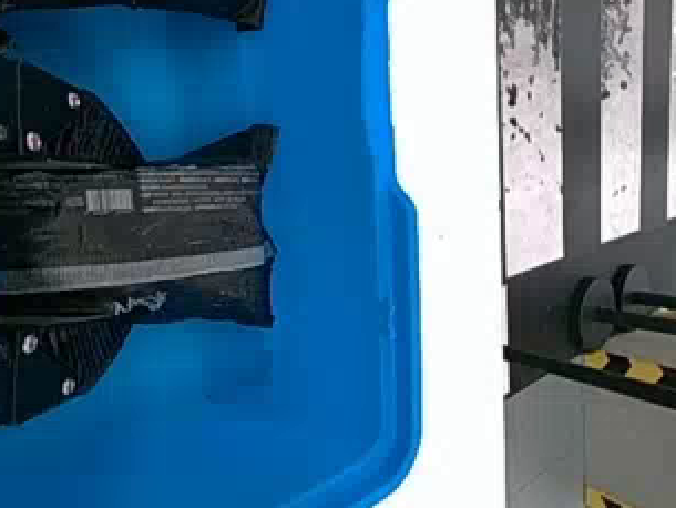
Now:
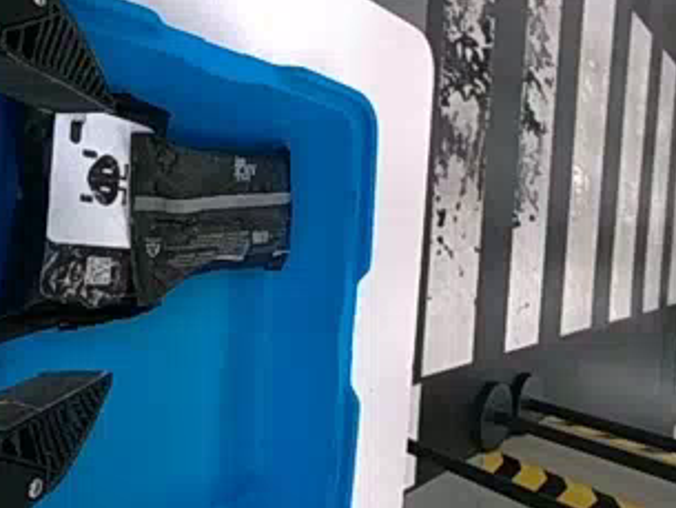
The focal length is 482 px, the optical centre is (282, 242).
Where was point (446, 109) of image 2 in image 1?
out of view
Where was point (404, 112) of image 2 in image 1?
out of view
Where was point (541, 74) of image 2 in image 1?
out of view
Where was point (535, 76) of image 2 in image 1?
out of view
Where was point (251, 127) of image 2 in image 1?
out of view
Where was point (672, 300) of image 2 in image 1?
out of view
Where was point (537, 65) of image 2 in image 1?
out of view
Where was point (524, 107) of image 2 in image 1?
out of view
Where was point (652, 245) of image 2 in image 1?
out of view
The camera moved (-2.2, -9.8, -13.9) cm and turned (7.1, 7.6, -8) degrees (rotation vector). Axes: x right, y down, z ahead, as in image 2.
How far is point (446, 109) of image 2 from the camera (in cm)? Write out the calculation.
Match in image 1: out of view, so can't triangulate
Depth by eye ≈ 190.7 cm
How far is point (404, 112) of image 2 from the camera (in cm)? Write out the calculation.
Match in image 1: out of view, so can't triangulate
Depth by eye ≈ 46.1 cm
